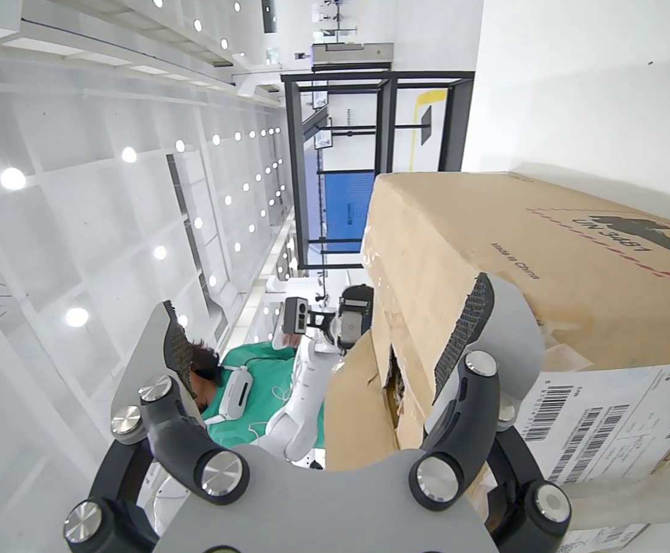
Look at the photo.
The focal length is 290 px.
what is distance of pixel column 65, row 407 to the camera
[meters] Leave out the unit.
2.58
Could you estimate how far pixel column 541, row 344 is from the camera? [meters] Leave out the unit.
0.08
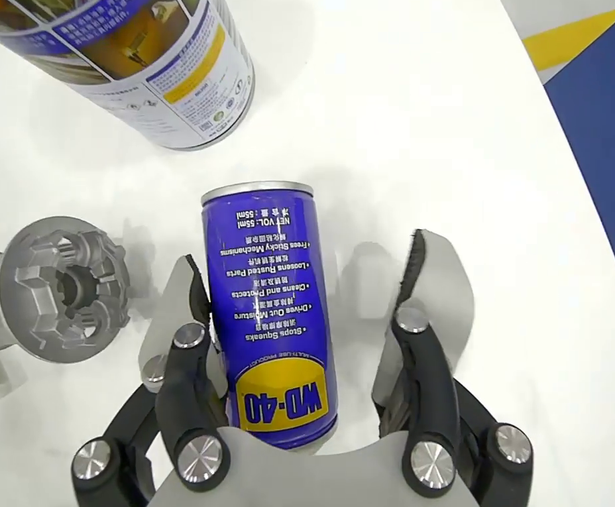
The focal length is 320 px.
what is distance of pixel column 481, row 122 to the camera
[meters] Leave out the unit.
0.14
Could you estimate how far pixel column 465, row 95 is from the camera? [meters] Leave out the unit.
0.14
